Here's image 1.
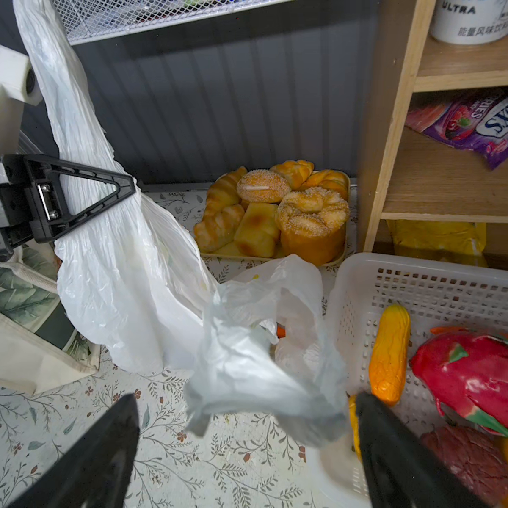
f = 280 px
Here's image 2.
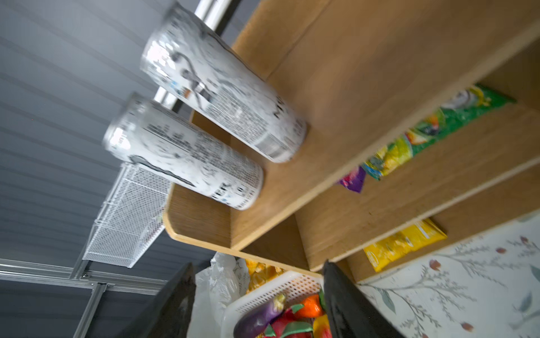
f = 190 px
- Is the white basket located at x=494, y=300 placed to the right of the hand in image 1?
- Yes.
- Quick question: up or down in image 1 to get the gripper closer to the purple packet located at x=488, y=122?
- Up.
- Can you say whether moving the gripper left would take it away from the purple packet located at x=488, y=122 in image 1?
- Yes.
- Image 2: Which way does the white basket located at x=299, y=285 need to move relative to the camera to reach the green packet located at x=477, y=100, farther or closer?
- Closer.
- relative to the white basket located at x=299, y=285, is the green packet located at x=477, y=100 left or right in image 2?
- Right.
